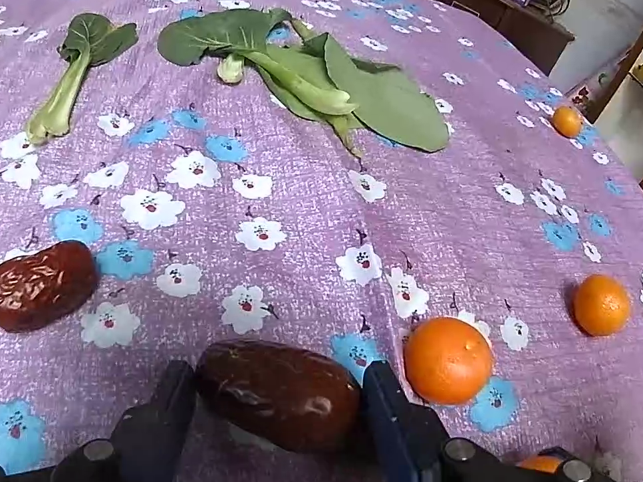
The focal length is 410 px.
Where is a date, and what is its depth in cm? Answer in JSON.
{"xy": [278, 405], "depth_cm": 10.7}
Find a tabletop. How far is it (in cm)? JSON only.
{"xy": [481, 229], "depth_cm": 20.9}
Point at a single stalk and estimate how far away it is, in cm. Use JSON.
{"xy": [76, 72], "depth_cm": 20.8}
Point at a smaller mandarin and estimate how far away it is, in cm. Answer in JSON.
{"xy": [602, 305], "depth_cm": 16.7}
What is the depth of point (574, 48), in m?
1.125
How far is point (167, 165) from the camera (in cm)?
18.3
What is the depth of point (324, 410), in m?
0.107
